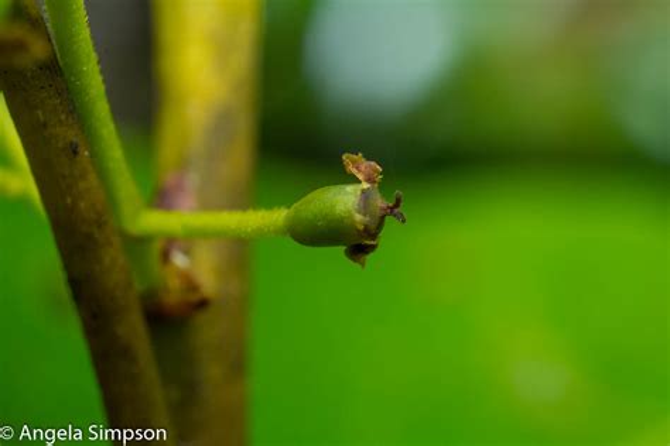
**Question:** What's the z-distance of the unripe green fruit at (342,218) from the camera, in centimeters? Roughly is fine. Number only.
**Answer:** 15

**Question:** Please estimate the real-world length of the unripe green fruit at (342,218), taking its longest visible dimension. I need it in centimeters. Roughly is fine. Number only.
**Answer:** 1

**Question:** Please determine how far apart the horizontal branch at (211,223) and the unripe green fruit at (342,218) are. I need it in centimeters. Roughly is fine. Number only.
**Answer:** 2

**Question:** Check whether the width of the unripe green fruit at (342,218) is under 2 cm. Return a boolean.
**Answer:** true

